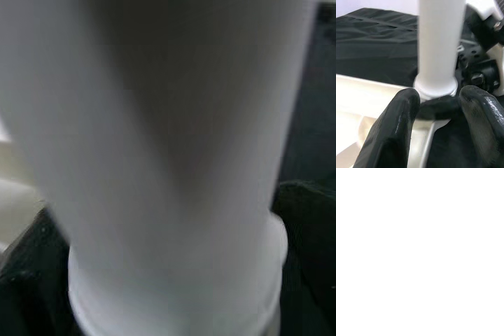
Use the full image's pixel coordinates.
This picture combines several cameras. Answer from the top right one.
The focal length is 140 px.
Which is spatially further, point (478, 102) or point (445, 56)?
point (445, 56)

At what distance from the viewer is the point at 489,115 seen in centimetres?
6.1

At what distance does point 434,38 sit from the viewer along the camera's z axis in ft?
0.450

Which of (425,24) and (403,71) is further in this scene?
(403,71)

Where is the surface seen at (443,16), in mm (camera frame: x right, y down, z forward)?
(20, -58, 124)

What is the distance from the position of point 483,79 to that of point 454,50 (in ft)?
0.153

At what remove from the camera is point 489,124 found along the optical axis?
0.059m

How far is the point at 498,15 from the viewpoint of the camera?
0.125 meters

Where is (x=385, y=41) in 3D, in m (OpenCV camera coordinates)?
(-0.103, -0.129, 0.442)

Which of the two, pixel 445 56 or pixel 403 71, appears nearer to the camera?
pixel 445 56

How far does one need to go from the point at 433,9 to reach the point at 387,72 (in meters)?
0.204

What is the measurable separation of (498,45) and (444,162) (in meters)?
0.142

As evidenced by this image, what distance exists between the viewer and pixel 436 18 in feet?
0.412

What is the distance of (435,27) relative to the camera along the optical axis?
13.0 centimetres

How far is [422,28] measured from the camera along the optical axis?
0.139 meters

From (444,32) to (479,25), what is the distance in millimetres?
38

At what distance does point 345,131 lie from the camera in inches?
7.70
